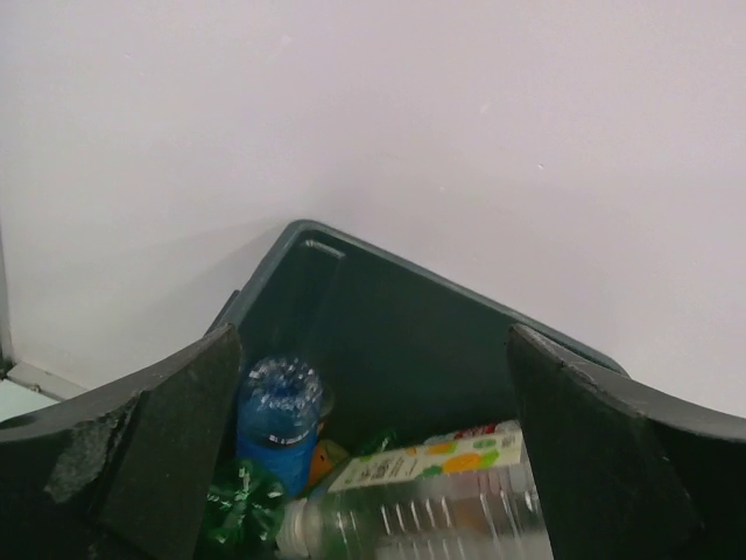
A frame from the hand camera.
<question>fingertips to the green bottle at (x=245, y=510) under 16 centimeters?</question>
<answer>No.</answer>
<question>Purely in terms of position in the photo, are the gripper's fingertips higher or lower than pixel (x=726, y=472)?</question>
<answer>Higher.</answer>
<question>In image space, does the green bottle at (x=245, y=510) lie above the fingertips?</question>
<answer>No.</answer>
